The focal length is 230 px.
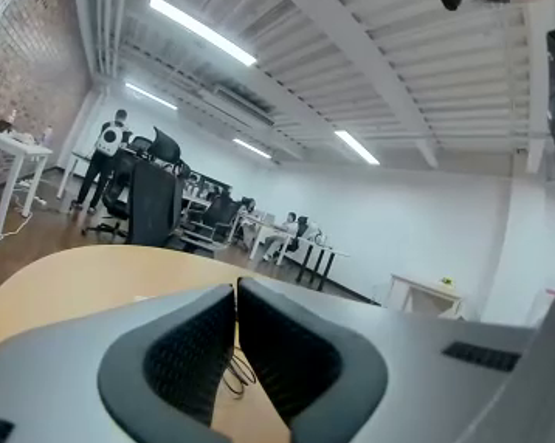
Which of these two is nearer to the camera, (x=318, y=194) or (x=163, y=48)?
(x=163, y=48)

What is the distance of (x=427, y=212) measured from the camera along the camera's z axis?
3600 mm

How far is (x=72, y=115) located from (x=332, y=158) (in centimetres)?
543.3

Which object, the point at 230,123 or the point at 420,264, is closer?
the point at 420,264

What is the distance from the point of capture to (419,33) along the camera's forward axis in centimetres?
154.7

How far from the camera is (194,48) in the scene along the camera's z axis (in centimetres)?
233.1

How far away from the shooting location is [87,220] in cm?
237.3

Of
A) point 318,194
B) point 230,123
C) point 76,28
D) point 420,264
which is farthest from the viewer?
point 318,194

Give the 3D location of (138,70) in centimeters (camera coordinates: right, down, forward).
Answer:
(-246.3, -267.4, 314.7)

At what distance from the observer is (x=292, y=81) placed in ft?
9.691

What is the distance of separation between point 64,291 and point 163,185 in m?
1.143

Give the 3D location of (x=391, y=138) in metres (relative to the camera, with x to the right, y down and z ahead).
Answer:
(1.819, -1.219, 3.413)

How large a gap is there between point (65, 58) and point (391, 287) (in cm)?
514.8

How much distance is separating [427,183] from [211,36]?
381.3cm

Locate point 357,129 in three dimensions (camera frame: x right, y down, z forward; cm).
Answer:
(143.5, -154.8, 384.1)

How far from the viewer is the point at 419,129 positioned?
2.817m

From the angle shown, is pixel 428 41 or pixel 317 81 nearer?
pixel 428 41

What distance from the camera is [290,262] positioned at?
5.085 metres

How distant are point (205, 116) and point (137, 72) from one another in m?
1.612

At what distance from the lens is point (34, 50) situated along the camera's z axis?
1.032 m

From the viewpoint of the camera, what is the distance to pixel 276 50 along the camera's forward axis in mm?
2350

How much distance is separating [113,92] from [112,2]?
2.434 metres

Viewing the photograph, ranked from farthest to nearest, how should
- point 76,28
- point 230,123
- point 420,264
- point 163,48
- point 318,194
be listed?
point 318,194
point 230,123
point 420,264
point 163,48
point 76,28
